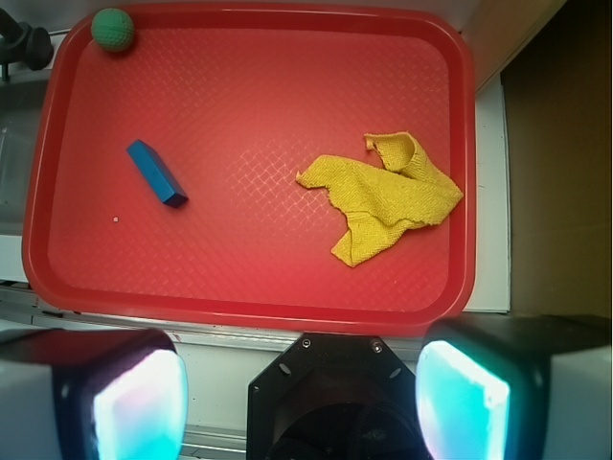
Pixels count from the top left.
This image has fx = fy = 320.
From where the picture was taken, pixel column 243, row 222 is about 28.5 centimetres away.
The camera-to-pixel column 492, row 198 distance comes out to 28.2 centimetres.
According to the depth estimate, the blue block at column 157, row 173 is 26.2 centimetres from the camera.
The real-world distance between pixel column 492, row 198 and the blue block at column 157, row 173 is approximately 29.9 centimetres.
